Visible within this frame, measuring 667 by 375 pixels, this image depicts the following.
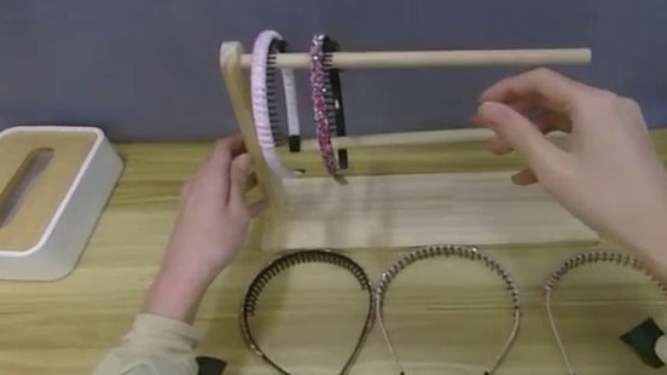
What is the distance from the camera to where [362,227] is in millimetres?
578

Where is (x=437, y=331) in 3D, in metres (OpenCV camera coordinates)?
(0.092, 0.141, 0.498)

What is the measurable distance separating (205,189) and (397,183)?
9.15 inches

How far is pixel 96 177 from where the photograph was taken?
0.622 meters

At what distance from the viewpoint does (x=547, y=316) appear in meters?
0.496

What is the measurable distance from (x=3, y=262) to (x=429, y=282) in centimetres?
39.8

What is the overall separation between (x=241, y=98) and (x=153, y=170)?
1.030 feet

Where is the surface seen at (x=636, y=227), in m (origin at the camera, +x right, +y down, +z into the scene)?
(0.159, 0.023, 0.285)

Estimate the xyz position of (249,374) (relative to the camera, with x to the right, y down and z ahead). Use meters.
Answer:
(-0.070, 0.177, 0.497)

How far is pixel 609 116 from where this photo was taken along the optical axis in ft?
0.965

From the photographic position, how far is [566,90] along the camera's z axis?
308 mm

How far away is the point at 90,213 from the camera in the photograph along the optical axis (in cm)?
61.8

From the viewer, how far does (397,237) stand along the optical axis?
566 millimetres

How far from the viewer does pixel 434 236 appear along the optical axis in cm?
56.1

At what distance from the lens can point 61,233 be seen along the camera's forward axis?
577 mm
